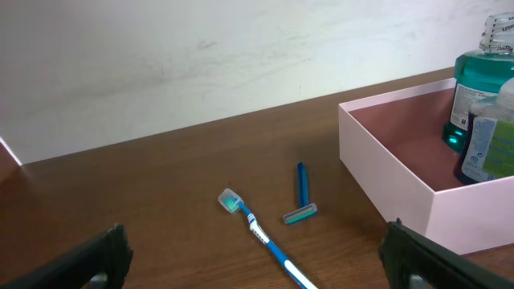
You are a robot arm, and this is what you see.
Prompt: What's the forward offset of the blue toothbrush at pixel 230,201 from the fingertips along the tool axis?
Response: For the fingertips to be even with the blue toothbrush at pixel 230,201, the arm must advance 21.4 centimeters.

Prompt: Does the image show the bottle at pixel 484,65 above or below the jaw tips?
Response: The bottle at pixel 484,65 appears above the jaw tips in the image.

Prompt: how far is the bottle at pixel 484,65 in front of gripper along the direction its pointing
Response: Looking down the gripper's axis, the fingertips are behind the bottle at pixel 484,65 by 23.2 centimeters.

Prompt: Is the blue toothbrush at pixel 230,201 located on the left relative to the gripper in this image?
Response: Yes.

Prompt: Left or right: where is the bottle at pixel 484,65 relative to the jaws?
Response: To bring the tool in line with the bottle at pixel 484,65, nudge it right.

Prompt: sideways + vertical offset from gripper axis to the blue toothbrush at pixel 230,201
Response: Aligning the claw with the blue toothbrush at pixel 230,201 in the gripper's own frame takes 3.6 centimeters to the left and 15.2 centimeters down.

